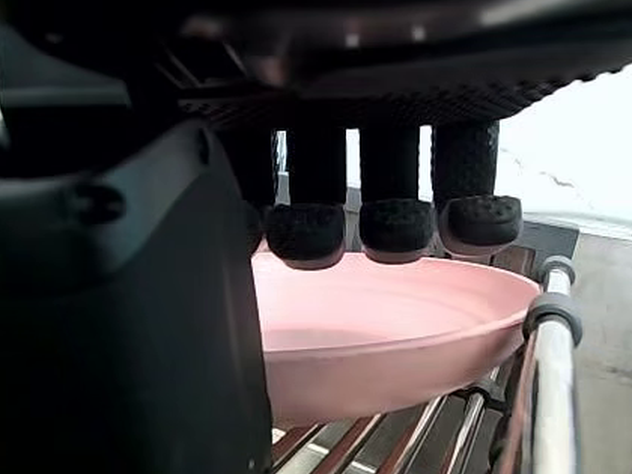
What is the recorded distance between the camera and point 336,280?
0.25m

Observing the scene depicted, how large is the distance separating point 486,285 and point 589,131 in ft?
0.86

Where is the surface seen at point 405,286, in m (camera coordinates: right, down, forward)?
(0.047, 0.026, 0.231)

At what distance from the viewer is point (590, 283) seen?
239 millimetres

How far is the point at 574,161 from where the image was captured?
385 millimetres

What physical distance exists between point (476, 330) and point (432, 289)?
10.8 centimetres

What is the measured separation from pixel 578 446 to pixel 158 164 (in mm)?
65

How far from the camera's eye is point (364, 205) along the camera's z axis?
0.13 metres

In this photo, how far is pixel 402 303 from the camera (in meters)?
0.22

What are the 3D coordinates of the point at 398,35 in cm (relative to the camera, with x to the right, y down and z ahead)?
(1.0, -2.3, 5.3)

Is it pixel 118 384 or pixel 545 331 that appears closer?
pixel 118 384

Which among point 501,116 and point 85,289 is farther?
point 501,116

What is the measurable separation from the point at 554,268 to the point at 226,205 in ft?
0.41

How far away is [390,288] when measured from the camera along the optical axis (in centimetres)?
23.5

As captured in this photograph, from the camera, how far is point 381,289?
237 millimetres

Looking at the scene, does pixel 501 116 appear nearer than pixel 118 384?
No

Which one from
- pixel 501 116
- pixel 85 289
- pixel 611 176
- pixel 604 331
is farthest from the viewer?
pixel 611 176

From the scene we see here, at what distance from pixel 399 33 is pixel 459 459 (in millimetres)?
170

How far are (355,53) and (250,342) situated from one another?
0.04 meters

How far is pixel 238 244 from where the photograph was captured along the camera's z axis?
0.213 ft

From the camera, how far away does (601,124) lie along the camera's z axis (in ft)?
1.23

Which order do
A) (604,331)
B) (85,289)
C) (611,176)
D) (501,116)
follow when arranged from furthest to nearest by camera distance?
(611,176) → (604,331) → (501,116) → (85,289)

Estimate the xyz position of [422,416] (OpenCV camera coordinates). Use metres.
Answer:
(0.048, 0.081, 0.199)
